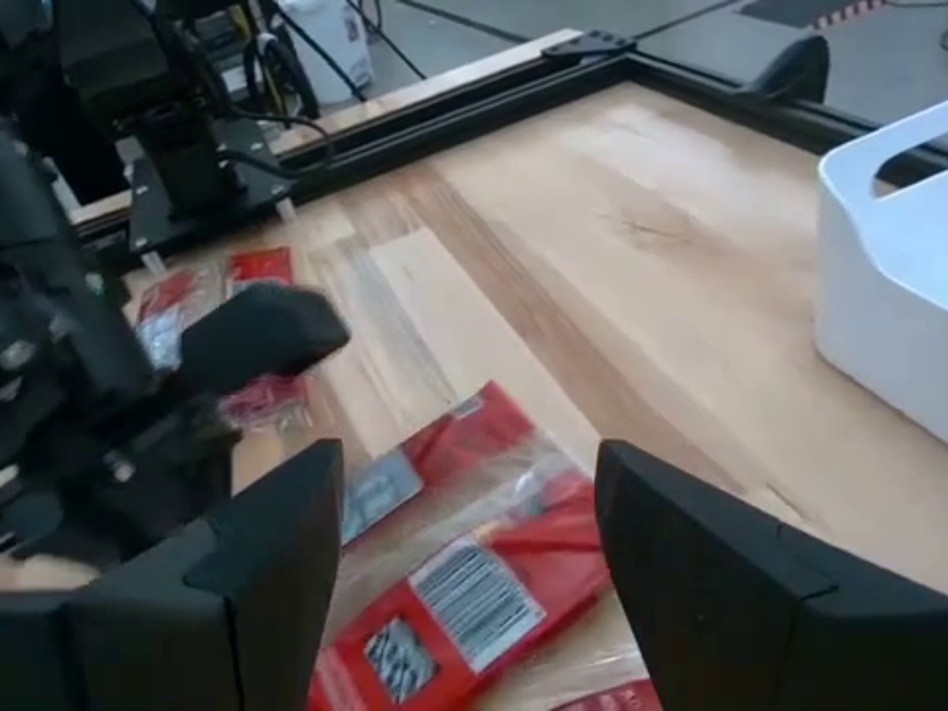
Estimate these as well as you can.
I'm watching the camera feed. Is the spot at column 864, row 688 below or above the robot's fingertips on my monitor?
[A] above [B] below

B

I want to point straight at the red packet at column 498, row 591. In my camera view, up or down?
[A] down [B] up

A

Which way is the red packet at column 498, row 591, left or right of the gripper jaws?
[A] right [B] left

A

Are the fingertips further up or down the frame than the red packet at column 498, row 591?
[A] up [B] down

A

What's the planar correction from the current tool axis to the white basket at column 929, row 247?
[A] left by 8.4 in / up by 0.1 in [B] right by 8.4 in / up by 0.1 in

B

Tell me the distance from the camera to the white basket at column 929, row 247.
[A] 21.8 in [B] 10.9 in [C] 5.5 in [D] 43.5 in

B

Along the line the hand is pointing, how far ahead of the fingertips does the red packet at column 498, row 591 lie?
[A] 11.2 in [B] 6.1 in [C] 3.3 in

C

